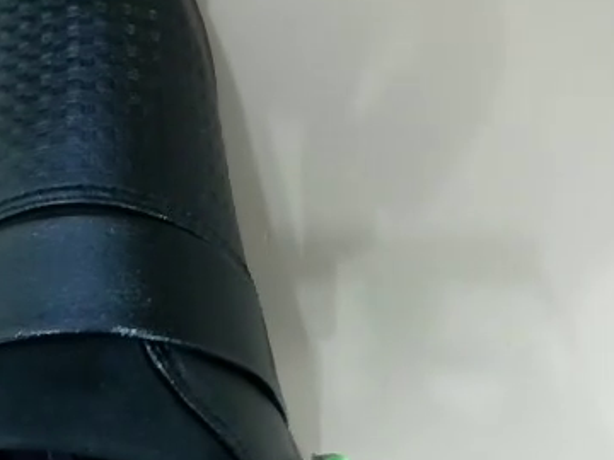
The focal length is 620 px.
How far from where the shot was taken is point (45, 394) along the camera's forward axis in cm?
8.2

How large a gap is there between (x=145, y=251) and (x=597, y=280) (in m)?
0.149

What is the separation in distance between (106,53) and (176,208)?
3.8 centimetres

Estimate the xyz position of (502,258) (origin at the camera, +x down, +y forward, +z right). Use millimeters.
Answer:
(8, 184, 60)

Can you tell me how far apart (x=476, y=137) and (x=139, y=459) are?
135mm

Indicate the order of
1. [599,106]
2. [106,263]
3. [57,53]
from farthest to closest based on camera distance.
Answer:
[599,106], [57,53], [106,263]

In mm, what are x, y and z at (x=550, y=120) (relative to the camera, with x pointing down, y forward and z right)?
(-34, 176, 74)

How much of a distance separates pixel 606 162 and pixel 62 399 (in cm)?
16.8

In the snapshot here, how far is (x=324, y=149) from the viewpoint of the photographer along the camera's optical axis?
0.586 feet

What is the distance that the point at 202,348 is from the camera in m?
0.096

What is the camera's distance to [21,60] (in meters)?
0.115

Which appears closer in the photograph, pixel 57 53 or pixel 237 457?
pixel 237 457

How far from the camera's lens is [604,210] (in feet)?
0.594

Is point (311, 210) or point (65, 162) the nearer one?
point (65, 162)

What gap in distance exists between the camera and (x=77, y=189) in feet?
0.325

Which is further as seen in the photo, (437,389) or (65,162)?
(437,389)

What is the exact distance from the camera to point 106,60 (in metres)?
0.116

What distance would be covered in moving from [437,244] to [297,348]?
0.053 metres

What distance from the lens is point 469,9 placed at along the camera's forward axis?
0.171 meters

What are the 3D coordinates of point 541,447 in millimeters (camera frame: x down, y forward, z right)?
(72, 195, 83)

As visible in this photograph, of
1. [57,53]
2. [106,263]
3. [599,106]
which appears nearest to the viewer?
[106,263]

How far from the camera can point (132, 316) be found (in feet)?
0.296

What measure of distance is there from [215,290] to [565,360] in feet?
0.446
